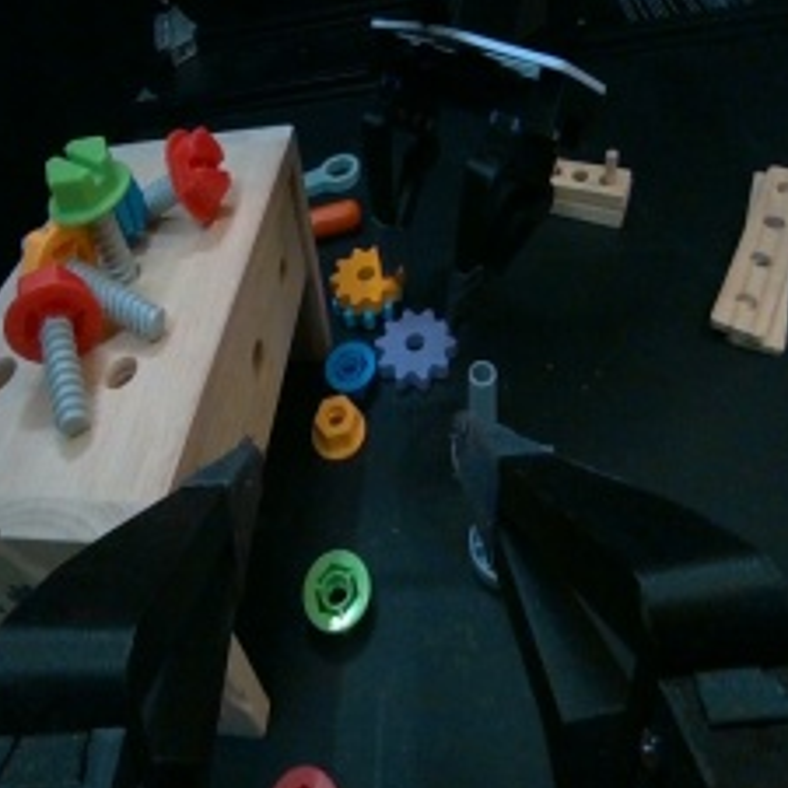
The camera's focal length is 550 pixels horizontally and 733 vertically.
1. How much is the width of the green nut at [337, 583]? A rough figure will do.
3 centimeters.
2. How much is the width of the purple gear at [418, 348]? A rough figure will do.
5 centimeters.
3. Say the depth of the purple gear at [418, 348]. A rough figure will do.
38 centimeters.
4. Please identify which of the green nut at [337, 583] and the orange nut at [337, 429] is nearest the camera.
The green nut.
